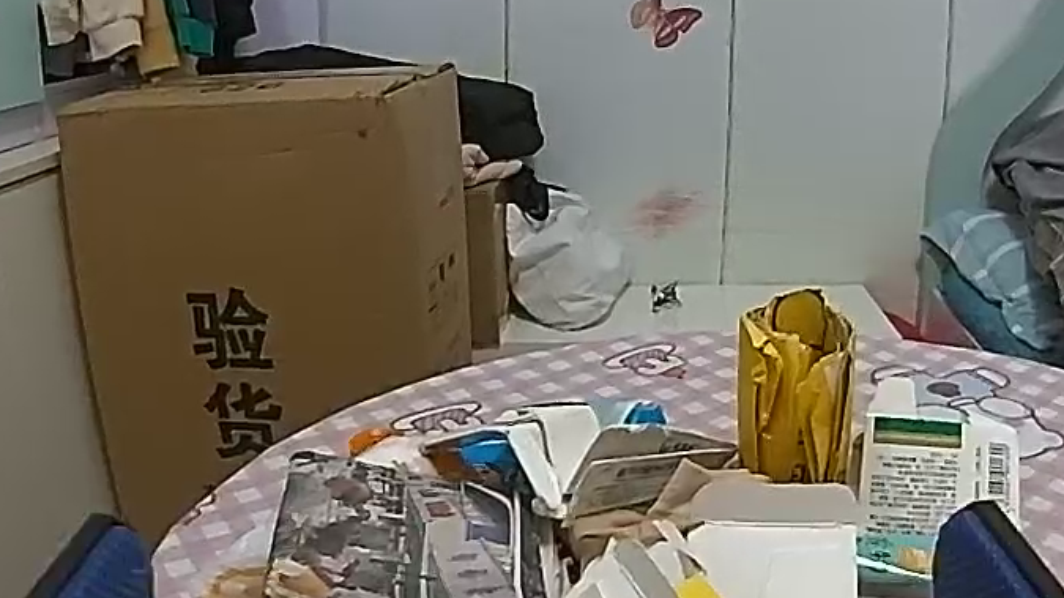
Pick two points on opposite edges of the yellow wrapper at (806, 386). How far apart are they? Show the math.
True size ≈ 4.9 cm
Edge pixels: (736, 386), (855, 386)
Size in pixels = 855 - 736 = 119 px
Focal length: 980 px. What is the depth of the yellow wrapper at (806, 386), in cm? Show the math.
Depth = focal length · true size / size in pixels = 980 · 4.9 / 119 = 40.4 cm
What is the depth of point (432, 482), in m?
0.362
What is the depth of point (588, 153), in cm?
173.9
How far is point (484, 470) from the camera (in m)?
0.381
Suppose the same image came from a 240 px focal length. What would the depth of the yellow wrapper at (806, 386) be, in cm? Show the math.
Depth = focal length · true size / size in pixels = 240 · 4.9 / 119 = 9.9 cm
